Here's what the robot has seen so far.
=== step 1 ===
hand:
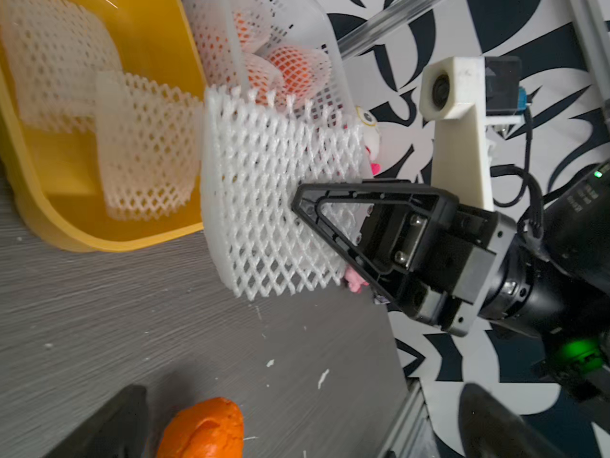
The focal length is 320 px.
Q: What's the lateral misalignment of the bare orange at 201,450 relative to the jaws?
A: For the bare orange at 201,450: 6.7 centimeters to the left.
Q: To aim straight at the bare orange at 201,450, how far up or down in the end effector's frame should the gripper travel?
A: I'd say 15.0 centimeters down.
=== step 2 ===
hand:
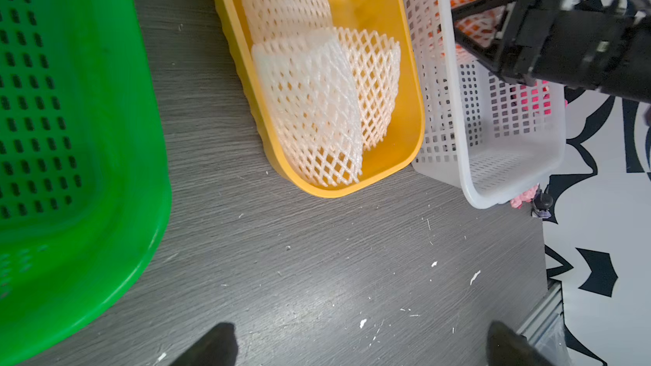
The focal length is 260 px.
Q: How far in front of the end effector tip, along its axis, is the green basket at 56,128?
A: 10.1 centimeters.
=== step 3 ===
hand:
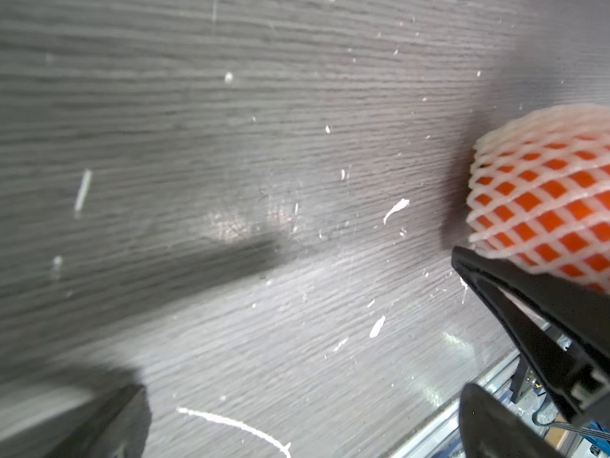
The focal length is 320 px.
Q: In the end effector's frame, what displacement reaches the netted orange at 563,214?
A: It's 10.4 centimeters to the right, 3.4 centimeters up and 5.0 centimeters forward.
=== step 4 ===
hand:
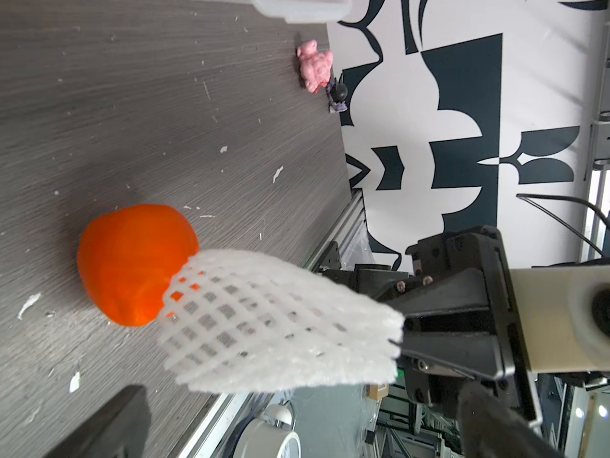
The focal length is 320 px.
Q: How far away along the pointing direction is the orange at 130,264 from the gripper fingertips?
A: 9.8 centimeters in the pointing direction.
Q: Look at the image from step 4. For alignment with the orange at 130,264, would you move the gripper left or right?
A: Left for the orange at 130,264.
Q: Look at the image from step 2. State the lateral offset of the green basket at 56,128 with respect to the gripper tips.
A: Roughly 18.8 centimeters to the left.
